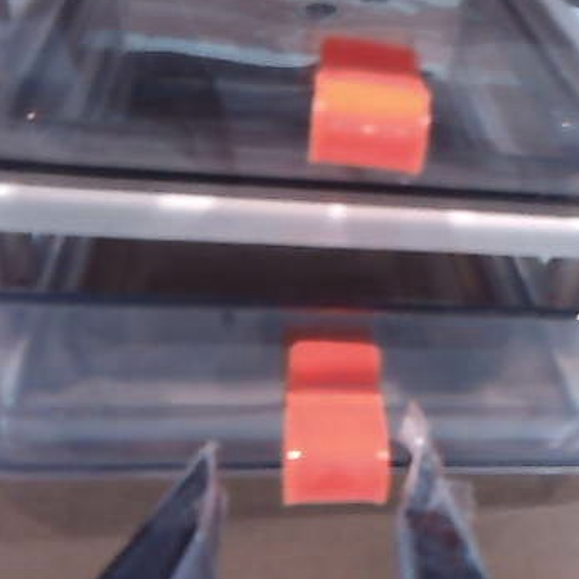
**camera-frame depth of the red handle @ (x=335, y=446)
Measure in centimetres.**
12 centimetres or so.

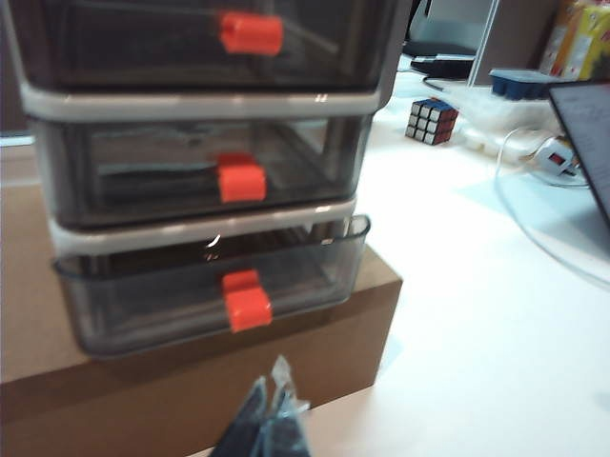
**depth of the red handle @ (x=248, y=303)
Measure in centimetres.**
18 centimetres or so.

